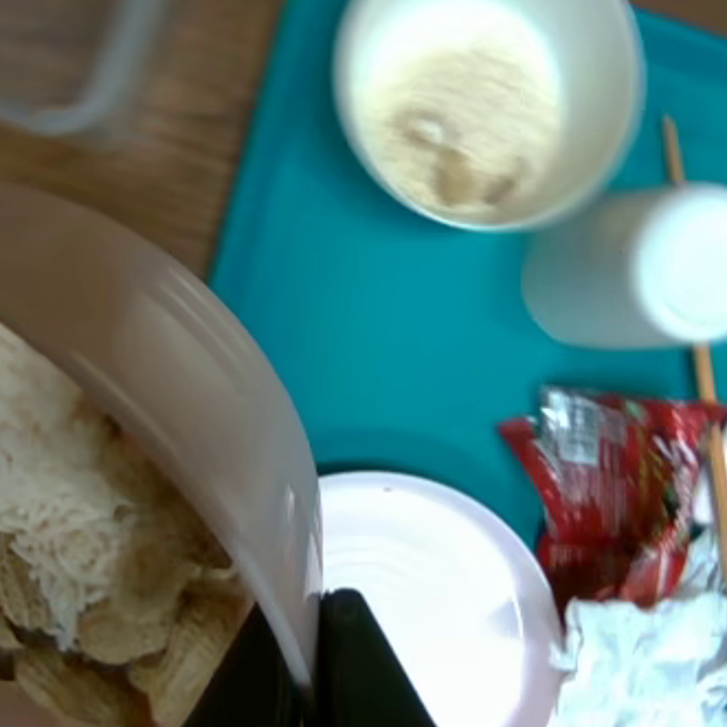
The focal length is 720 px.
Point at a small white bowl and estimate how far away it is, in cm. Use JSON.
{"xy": [414, 3], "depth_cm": 30.3}
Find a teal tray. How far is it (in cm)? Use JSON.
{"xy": [370, 295], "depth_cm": 32.6}
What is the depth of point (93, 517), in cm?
11.5
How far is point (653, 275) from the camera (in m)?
0.249
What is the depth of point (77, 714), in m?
0.118
